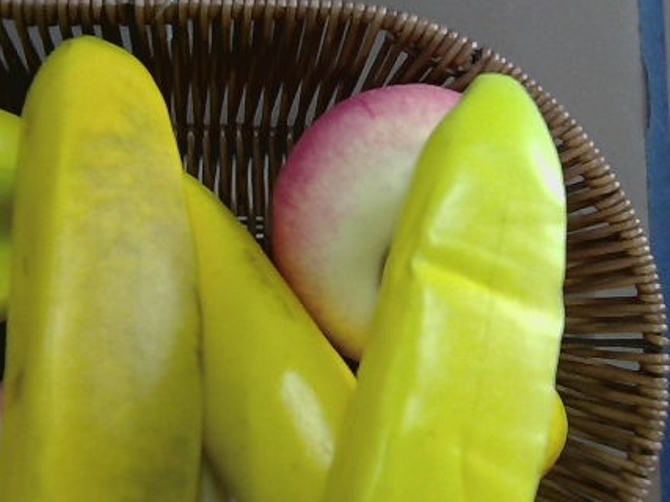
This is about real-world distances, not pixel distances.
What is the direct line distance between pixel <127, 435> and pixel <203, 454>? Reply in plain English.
The Euclidean distance from pixel <127, 435> to pixel <203, 454> measures 3.7 cm.
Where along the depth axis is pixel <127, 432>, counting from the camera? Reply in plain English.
Measured from the camera, pixel <127, 432> is 14.5 cm away.
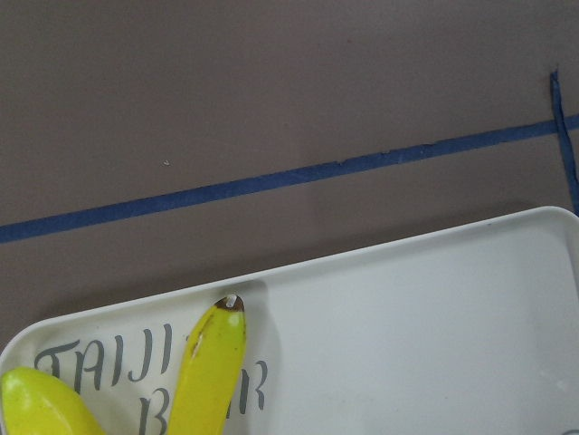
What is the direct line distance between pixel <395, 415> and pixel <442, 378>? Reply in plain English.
The Euclidean distance from pixel <395, 415> to pixel <442, 378> measures 3.9 cm.
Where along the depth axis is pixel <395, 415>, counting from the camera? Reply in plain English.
Measured from the camera, pixel <395, 415> is 27.1 cm away.
